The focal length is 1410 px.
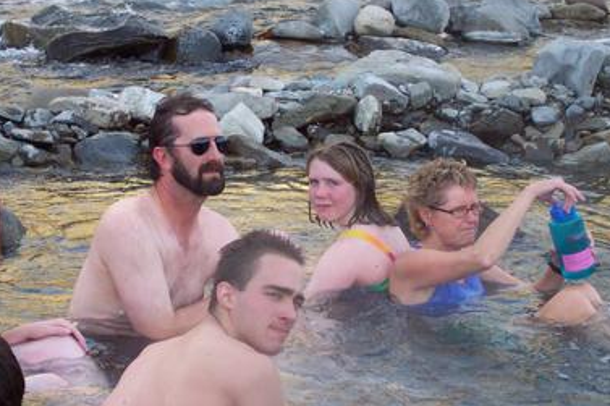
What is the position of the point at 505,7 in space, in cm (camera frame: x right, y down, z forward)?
(215, -210, 1522)

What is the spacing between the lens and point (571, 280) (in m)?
7.61

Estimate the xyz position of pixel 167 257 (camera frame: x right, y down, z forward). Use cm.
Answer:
(-68, 27, 695)

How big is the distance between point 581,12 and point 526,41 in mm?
1212

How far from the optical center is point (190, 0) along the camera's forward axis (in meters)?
16.7

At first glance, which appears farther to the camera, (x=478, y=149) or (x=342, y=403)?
(x=478, y=149)

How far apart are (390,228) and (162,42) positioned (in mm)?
6840

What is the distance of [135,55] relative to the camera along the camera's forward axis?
14.0 meters

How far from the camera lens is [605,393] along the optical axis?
22.0 ft

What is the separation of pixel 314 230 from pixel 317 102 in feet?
8.37

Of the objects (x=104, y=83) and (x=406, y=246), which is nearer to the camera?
(x=406, y=246)

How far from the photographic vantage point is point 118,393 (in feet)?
16.8

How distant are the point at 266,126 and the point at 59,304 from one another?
4.02 meters

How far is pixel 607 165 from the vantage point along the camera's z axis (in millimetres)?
11380

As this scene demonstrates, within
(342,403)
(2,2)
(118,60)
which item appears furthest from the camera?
(2,2)

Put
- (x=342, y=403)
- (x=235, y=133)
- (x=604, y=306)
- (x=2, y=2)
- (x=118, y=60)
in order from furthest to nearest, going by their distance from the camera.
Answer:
(x=2, y=2) > (x=118, y=60) > (x=235, y=133) > (x=604, y=306) > (x=342, y=403)

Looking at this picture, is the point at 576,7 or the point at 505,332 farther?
the point at 576,7

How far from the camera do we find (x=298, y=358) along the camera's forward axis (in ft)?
23.5

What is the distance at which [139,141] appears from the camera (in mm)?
11228

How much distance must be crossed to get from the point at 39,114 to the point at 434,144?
319cm

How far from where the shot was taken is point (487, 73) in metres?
13.4

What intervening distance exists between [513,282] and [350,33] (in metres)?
7.03

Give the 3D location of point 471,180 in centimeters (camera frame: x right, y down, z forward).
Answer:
(88, -12, 754)
